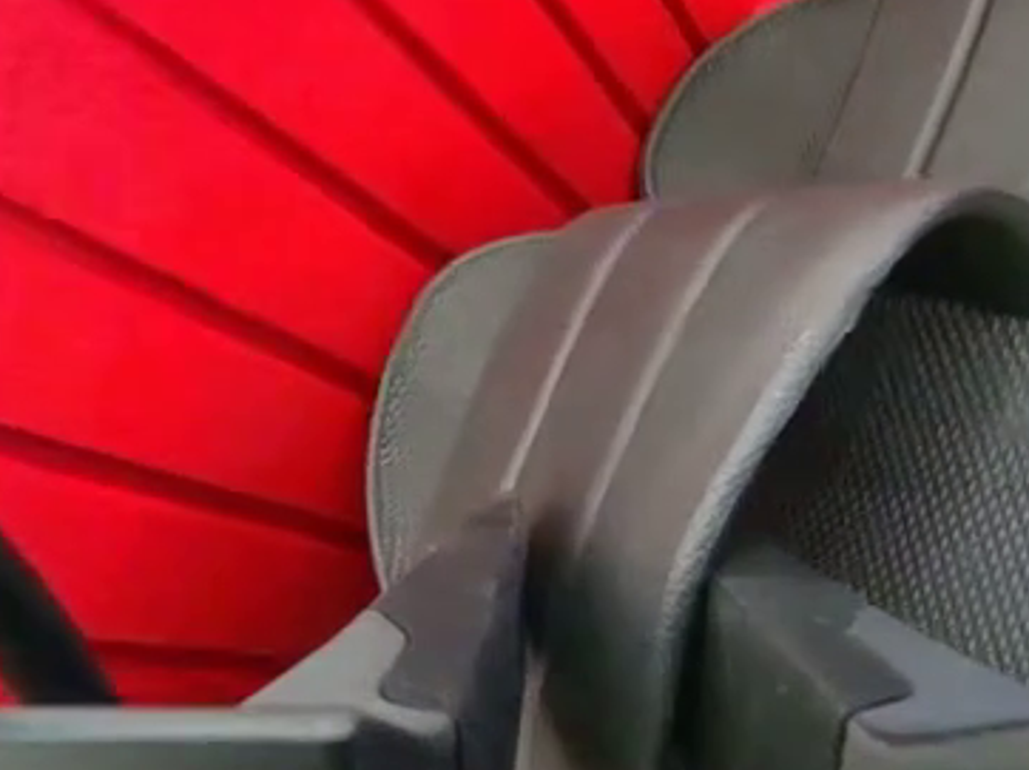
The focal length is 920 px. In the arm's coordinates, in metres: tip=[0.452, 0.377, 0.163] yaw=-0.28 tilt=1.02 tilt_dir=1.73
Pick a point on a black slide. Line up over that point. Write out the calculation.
Black slide: pixel (959, 396)
Going straight down, the gripper lands at: (594, 535)
Offset right in the picture ≈ 0.039 m
Offset up in the picture ≈ 0.024 m
Picture right, in the arm's axes = (cos(yaw), sin(yaw)) = (cos(-0.28), sin(-0.28)) = (0.961, -0.276)
Picture up, in the arm's axes = (-sin(yaw), cos(yaw)) = (0.276, 0.961)
Move = offset right · picture right + offset up · picture up = 0.039 · (0.961, -0.276) + 0.024 · (0.276, 0.961) = (0.044, 0.012) m
Goal = tip + move = (0.452, 0.377) + (0.044, 0.012) = (0.496, 0.389) m
Length of the move = √(0.044² + 0.012²) = 0.046 m
Lined up already (within 0.02 m)? 0.046 ≥ 0.02, so no
